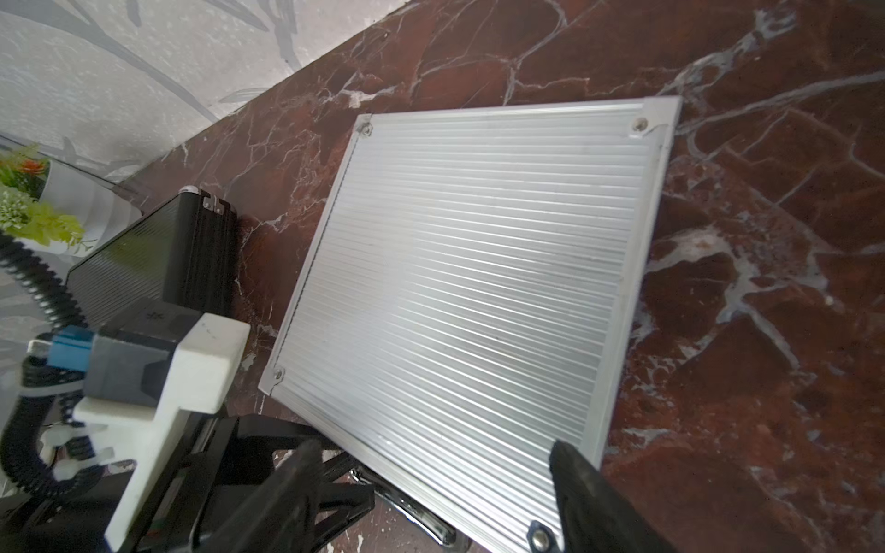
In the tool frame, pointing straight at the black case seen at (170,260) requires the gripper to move down.
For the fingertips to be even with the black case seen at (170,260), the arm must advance 228 millimeters.
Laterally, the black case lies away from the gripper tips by 270 millimeters left.
